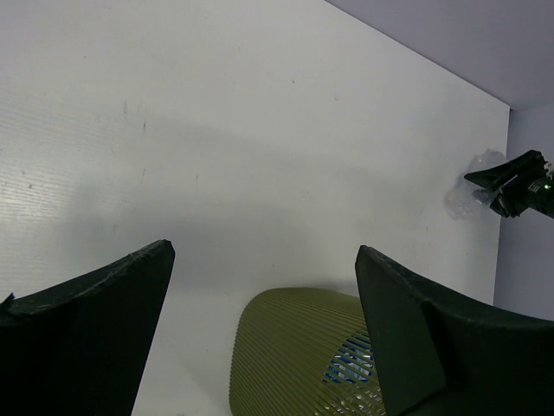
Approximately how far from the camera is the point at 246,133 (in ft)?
1.51

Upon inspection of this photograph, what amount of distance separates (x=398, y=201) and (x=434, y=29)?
0.29m

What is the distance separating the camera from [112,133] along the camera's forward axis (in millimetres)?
380

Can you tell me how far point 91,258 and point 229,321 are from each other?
0.19 meters

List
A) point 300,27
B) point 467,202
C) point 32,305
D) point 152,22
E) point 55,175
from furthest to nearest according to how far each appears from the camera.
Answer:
point 467,202 > point 300,27 > point 152,22 > point 55,175 > point 32,305

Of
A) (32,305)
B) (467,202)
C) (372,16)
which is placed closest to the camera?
(32,305)

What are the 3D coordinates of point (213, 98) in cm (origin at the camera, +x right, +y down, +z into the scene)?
(-8.2, -14.6, 43.8)

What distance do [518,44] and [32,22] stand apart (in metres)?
0.71

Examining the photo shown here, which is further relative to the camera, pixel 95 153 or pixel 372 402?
pixel 372 402

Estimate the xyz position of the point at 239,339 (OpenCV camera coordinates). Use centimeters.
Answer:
(-4.9, 16.8, 44.5)

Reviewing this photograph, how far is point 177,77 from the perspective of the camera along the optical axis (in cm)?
41.6

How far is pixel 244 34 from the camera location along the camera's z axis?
458 millimetres

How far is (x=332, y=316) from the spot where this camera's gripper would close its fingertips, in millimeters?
222

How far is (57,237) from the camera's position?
35.4cm

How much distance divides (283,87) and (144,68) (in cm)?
18.9

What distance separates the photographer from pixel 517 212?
618mm

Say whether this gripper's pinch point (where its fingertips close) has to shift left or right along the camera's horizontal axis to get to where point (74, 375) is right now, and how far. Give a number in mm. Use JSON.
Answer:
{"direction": "left", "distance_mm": 41}

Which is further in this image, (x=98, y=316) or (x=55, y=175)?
(x=55, y=175)

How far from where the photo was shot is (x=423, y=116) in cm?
64.4

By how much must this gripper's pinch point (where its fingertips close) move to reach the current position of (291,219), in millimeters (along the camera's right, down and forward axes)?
(27, -4, 349)

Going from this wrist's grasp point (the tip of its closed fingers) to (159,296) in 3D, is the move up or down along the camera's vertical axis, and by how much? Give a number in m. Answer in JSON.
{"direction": "down", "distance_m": 0.018}

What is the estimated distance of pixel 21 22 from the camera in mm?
338

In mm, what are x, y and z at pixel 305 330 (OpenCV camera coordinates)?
(28, 120, 341)

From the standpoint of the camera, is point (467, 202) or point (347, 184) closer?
point (347, 184)

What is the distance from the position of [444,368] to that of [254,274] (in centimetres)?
40.7

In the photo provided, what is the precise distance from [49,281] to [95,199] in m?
0.10

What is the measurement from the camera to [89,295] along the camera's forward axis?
3.33 inches
